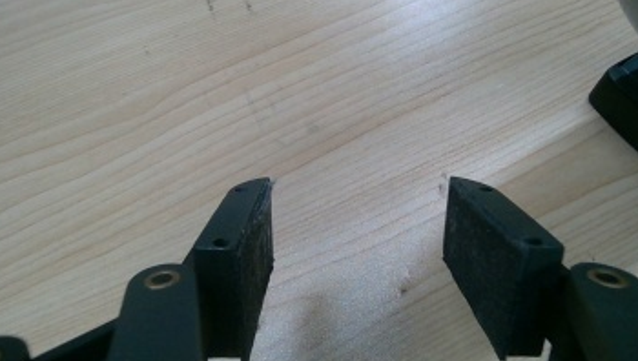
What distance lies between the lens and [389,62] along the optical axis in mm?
193

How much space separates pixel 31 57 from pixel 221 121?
0.460 ft

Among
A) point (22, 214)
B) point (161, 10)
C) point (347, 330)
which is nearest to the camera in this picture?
point (347, 330)

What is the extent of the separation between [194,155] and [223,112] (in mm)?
27

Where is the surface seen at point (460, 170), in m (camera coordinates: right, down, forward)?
(0.056, -0.004, 0.158)

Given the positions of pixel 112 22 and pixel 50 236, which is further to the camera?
pixel 112 22

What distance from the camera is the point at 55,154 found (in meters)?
0.193

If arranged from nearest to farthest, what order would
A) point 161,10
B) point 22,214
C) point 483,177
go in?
point 483,177
point 22,214
point 161,10

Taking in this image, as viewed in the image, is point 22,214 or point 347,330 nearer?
point 347,330

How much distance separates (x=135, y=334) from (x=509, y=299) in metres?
0.065

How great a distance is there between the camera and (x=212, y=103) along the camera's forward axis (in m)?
0.196

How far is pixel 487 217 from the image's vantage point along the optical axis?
83mm

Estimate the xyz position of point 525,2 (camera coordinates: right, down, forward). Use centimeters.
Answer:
(10.6, -9.1, 20.3)

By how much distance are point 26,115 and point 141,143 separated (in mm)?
75

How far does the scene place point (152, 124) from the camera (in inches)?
7.62

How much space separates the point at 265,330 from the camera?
0.137 meters

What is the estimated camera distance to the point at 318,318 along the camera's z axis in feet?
0.448

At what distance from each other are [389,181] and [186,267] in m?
0.103

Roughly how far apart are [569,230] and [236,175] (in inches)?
5.15

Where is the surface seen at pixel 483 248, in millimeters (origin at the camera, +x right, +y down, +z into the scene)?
(36, 15, 85)

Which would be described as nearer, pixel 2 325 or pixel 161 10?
pixel 2 325

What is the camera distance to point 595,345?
5.6cm

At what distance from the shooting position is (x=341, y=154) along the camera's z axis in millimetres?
170
